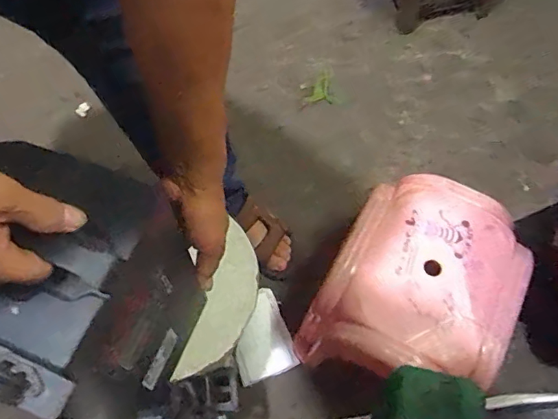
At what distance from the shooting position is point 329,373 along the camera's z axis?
2.736 feet

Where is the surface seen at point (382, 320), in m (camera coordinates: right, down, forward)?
(0.146, 0.157, 0.689)

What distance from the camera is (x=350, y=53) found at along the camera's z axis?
1243mm

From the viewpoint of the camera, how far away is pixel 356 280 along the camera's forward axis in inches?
28.54

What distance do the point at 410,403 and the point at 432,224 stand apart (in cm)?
31.3

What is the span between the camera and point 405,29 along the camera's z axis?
1267mm

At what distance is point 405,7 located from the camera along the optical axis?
1253 mm

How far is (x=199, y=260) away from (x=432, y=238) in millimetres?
420

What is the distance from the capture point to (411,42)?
4.090ft

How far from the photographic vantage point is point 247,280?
671 mm

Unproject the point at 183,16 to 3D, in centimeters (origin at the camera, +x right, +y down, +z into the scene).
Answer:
(-6.6, -13.4, 32.0)

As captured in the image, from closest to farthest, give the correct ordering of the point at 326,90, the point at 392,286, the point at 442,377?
the point at 442,377, the point at 392,286, the point at 326,90

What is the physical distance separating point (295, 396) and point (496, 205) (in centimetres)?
46.1

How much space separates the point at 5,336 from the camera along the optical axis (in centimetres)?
31.6

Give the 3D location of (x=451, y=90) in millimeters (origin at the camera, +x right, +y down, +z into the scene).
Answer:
(429, -298, 1211)

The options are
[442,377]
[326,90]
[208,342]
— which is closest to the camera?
[442,377]

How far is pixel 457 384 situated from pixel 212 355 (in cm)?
30.3

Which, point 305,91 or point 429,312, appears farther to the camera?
point 305,91

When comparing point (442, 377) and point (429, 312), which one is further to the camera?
point (429, 312)

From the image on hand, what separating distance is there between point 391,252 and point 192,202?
39.6 cm

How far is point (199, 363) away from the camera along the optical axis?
634mm

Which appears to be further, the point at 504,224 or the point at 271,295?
the point at 271,295

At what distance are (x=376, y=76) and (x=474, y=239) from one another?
0.586 meters
